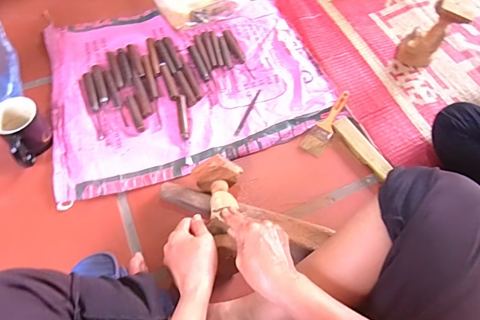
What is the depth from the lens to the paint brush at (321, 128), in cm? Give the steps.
Edge pixels: (349, 94), (306, 151)
True span parallel to the image plane: about 16.0 cm
Apparent span = sqrt((349 - 306)^2 + (151 - 94)^2) = 71 px
Focal length: about 360 px
Distance = focal length * true span / apparent span = 360 * 16.0 / 71 = 81.1 cm
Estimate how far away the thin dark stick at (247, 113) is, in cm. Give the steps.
Edge pixels: (259, 89), (235, 136)
True span parallel to the image plane: about 11.9 cm
Apparent span = sqrt((259 - 235)^2 + (136 - 89)^2) = 53 px
Distance = focal length * true span / apparent span = 360 * 11.9 / 53 = 80.8 cm
